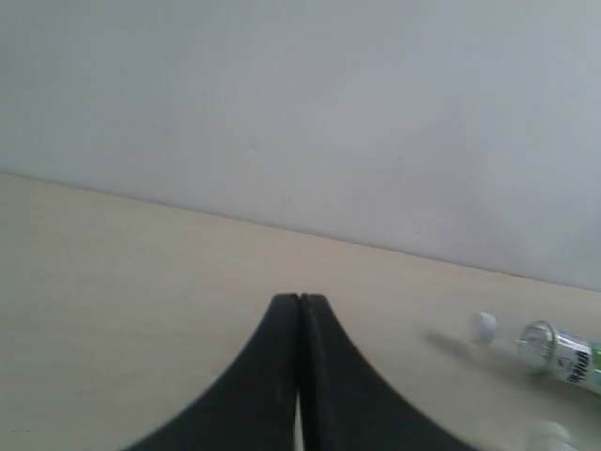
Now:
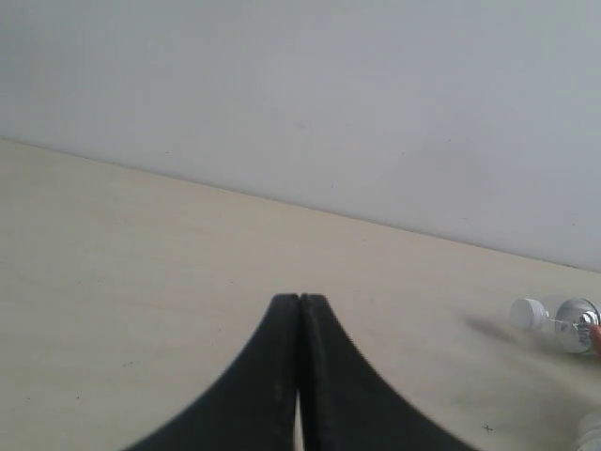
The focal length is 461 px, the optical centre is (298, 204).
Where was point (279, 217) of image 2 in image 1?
[232, 235]
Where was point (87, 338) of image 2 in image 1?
[29, 370]
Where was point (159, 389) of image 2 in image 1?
[104, 420]
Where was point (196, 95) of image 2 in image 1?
[146, 114]
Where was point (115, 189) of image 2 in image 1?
[61, 211]
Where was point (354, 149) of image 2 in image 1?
[306, 167]
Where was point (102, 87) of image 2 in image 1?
[47, 107]
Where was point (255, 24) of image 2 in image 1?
[205, 46]
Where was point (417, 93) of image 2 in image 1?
[365, 113]
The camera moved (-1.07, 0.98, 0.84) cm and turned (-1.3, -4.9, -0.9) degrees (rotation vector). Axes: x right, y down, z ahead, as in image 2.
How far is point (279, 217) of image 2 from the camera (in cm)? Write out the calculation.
In image 1: (232, 235)
Lens distortion: small
Without the rotation = (232, 235) rotated by (1.3, 4.9, 0.9) degrees = (272, 224)
Disparity in x = 272 - 279 = -7 px, too small to triangulate
Estimated depth ~ 67.4 cm
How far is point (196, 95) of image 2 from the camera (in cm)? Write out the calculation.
In image 1: (146, 114)
Lens distortion: small
Without the rotation = (146, 114) rotated by (1.3, 4.9, 0.9) degrees = (189, 103)
Disparity in y = 103 - 95 = 8 px, too small to triangulate
Estimated depth ~ 63.4 cm
